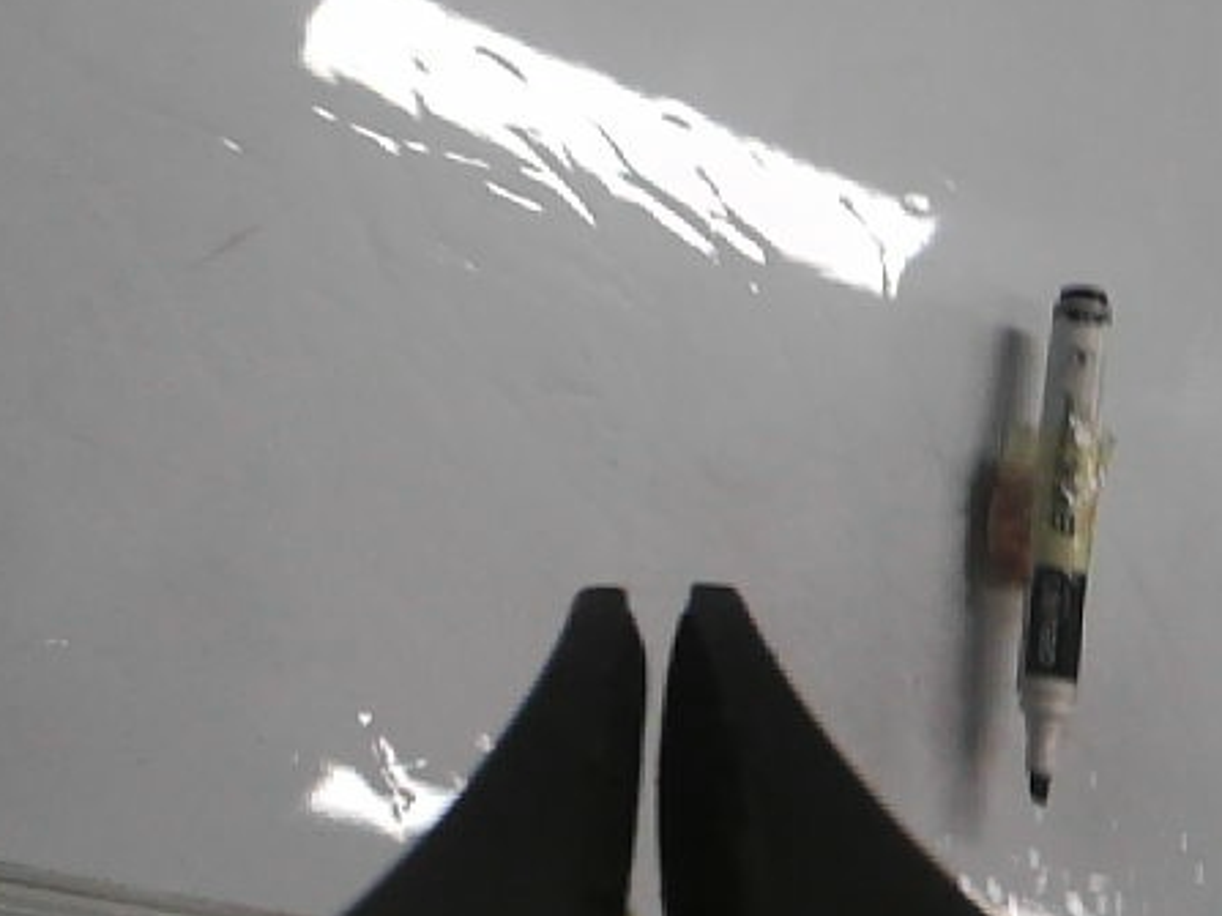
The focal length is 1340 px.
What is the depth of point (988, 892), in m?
0.341
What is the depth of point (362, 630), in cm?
28.5
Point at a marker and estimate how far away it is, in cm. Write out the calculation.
Location: (1073, 444)
Edges: (1039, 802), (1086, 288)
Size in the image = √((1086 - 1039)² + (802 - 288)²) = 516 px
True size ≈ 13.1 cm
Depth = focal length × true size / size in the image = 1340 × 13.1 / 516 = 34.0 cm
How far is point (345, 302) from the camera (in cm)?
29.8
